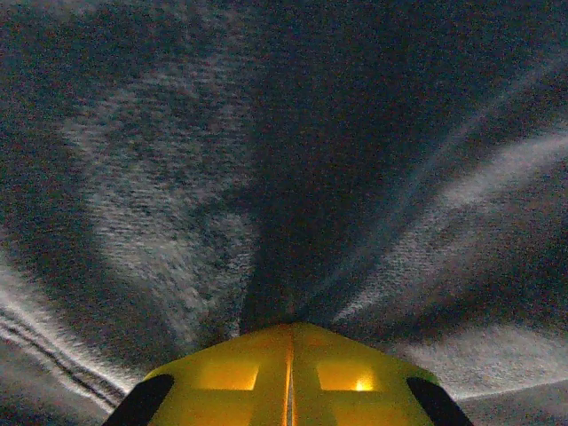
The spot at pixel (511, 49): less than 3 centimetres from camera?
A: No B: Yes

A

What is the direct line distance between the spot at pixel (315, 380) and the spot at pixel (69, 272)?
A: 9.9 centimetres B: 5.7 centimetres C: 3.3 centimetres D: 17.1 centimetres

B

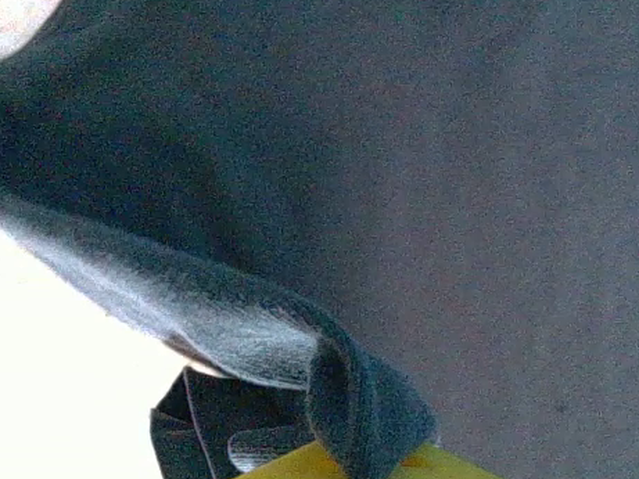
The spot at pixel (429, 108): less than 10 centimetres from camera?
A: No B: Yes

A

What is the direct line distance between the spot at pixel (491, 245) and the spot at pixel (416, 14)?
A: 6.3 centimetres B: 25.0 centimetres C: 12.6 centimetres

C

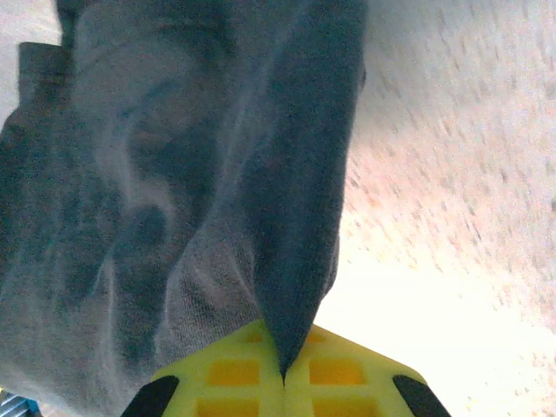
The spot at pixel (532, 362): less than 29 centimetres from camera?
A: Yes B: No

A

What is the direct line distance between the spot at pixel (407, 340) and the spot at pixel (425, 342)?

1.0 centimetres

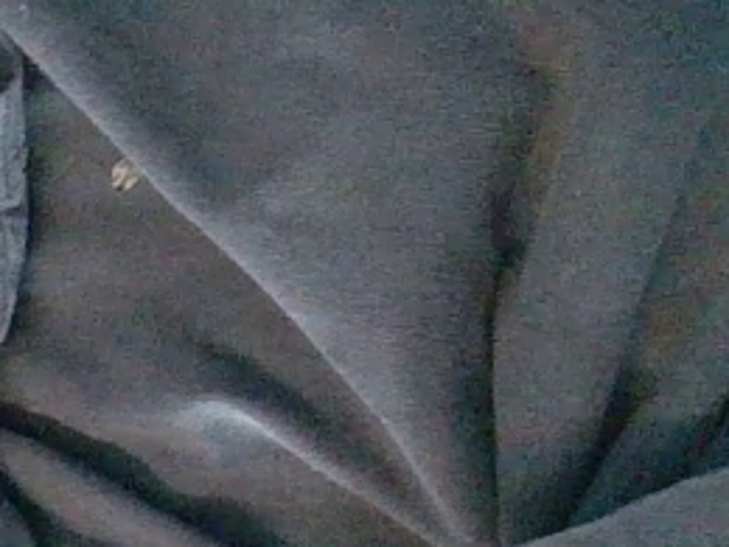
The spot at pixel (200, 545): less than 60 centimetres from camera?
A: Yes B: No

A

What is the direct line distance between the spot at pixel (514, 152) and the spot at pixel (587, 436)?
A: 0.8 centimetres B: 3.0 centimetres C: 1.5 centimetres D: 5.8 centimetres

D

